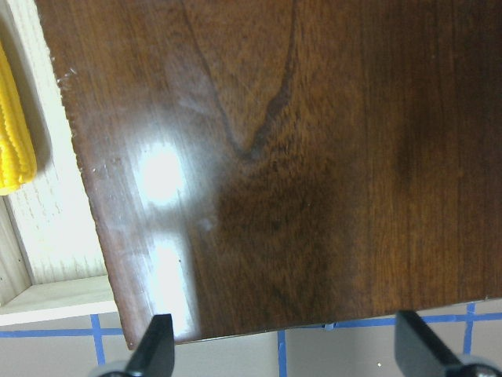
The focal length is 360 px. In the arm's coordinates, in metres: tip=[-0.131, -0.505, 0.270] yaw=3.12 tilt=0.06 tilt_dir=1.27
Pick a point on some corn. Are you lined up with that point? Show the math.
Corn: pixel (18, 162)
Going straight down, the gripper lands at: (275, 263)
Gap right in the image ≈ -0.200 m
Gap up in the image ≈ 0.061 m
Image right, in the arm's axes = (cos(yaw), sin(yaw)) = (cos(3.12), sin(3.12)) = (-1.000, 0.022)
Image up, in the arm's axes = (-sin(yaw), cos(yaw)) = (-0.022, -1.000)
Move = gap right × image right + gap up × image up = -0.200 × (-1.000, 0.022) + 0.061 × (-0.022, -1.000) = (0.199, -0.065) m
New position = tip + move = (-0.131, -0.505) + (0.199, -0.065) = (0.068, -0.570) m
Length of the move = √(0.199² + (-0.065)²) = 0.209 m
Lined up (within 0.02 m)? 0.209 ≥ 0.02, so no
